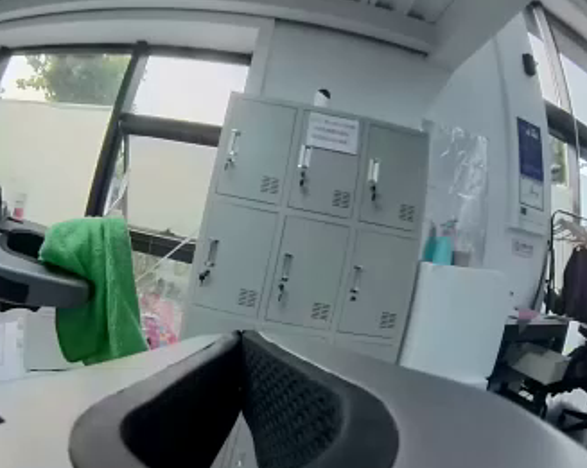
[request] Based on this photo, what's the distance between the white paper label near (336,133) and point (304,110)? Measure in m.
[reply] approx. 0.17 m
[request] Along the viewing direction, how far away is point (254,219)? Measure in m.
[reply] approx. 1.06 m
